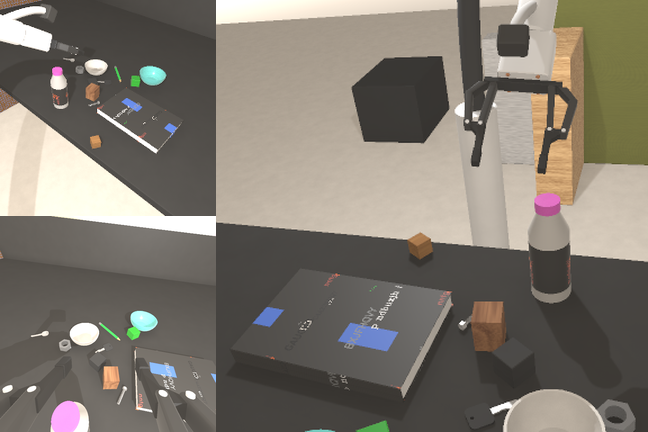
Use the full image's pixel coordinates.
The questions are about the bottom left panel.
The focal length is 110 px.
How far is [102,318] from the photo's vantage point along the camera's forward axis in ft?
1.608

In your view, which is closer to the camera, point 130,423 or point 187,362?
point 130,423

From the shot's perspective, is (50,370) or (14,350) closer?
(50,370)

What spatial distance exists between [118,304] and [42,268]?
0.733 m

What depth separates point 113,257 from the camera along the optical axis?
0.898 meters

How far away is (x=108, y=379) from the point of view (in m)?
0.255

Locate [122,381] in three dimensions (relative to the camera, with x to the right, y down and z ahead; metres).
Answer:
(0.037, 0.150, 0.300)

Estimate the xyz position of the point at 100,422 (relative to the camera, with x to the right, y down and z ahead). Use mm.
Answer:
(-15, 202, 234)

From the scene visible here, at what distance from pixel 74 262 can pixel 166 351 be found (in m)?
0.956

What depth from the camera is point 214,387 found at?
0.287 meters

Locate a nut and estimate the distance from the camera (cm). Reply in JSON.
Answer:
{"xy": [63, 343], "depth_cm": 36.5}

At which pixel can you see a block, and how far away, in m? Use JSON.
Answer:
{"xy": [110, 377], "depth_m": 0.258}

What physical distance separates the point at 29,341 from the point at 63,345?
0.358ft

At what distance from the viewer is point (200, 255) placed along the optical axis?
32.66 inches

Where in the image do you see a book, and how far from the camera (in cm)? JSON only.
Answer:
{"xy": [177, 376], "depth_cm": 30.0}

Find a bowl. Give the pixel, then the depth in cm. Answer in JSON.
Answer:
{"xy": [84, 333], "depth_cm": 40.8}

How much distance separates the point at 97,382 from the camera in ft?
0.959

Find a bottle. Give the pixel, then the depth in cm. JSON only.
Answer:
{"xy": [70, 418], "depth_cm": 12.8}

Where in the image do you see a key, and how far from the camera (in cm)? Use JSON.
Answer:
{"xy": [105, 348], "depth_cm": 37.1}

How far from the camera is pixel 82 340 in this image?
15.20 inches

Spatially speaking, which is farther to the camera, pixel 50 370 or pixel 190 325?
pixel 190 325

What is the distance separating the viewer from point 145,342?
409mm

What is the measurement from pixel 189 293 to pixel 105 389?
84.4 cm
